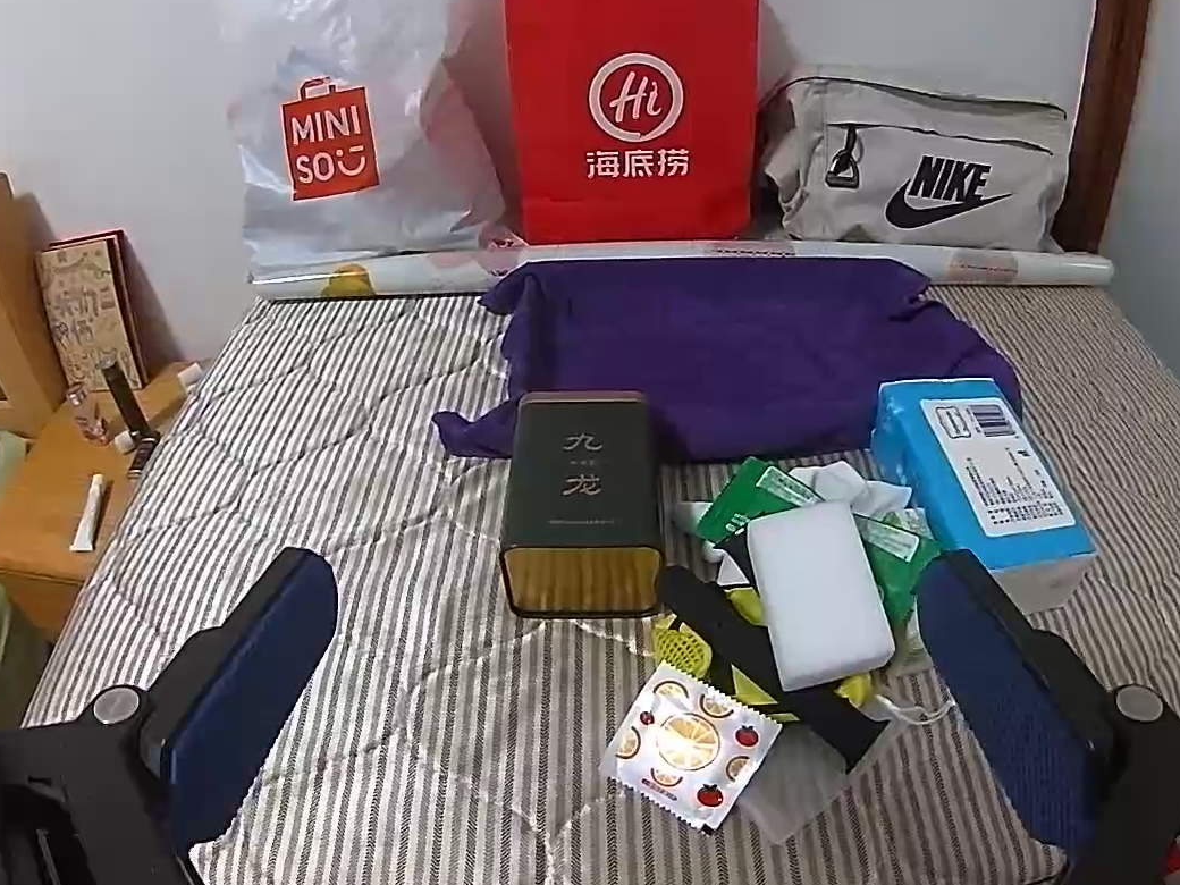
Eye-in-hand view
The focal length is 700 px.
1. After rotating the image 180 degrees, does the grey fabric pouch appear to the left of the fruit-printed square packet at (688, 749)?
Yes
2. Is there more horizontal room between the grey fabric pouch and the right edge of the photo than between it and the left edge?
No
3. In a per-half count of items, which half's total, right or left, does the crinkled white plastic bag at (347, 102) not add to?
Right
